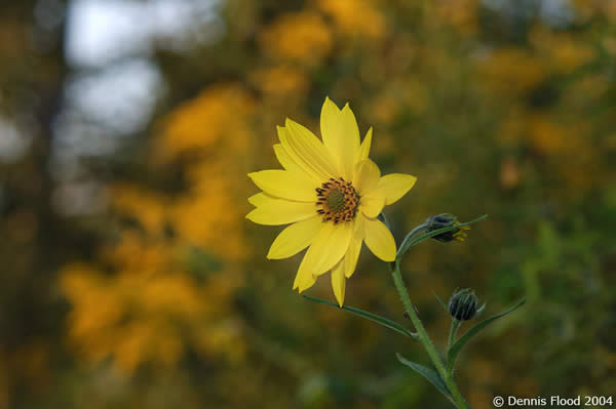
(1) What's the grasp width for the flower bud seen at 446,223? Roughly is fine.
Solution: 10 mm
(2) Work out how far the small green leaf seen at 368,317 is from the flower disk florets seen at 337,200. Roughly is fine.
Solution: 41 mm
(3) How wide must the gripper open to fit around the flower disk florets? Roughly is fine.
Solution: 15 mm
